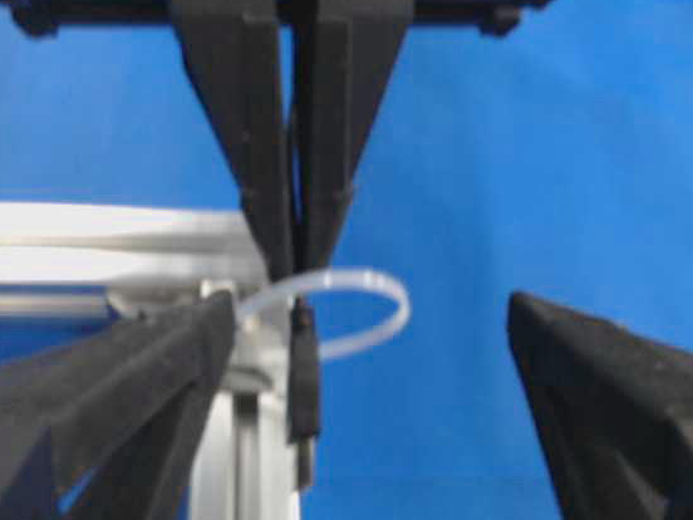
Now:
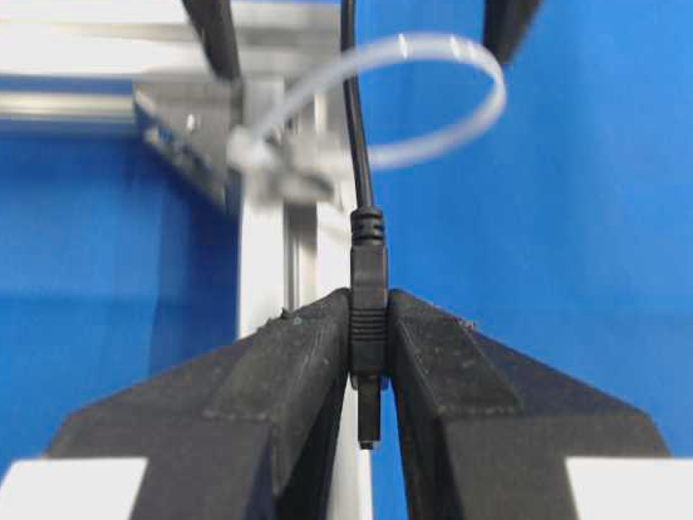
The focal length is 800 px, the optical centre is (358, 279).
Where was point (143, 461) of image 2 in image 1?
out of view
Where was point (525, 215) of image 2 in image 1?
[444, 386]
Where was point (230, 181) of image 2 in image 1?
hidden
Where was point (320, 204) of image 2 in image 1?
[262, 393]
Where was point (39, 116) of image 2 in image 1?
[24, 312]
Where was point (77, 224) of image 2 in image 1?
hidden
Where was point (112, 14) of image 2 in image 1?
[89, 227]
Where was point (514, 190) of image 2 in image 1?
[434, 363]
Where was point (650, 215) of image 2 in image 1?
hidden
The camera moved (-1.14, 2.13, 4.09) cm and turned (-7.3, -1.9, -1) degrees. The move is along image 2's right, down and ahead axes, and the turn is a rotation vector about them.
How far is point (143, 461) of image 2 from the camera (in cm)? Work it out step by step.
Same point in image 1: out of view, so can't triangulate
Estimated depth: about 7.0 cm
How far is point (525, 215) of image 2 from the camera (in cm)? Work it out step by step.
Same point in image 1: (444, 386)
Lens distortion: small
Corrected for the turn = (444, 386) rotated by (7.3, 1.9, 1) degrees = (469, 285)
Shift in y = 285 - 215 = 70 px
Pixels from centre = 285 - 279 = 6 px
Depth = (focal length * move down - pixels from centre * move ahead) / shift = (800 * 2.13 - 6 * 4.09) / 70 = (1704 - 24.54) / 70 = 1679.46 / 70 = 24.0 cm
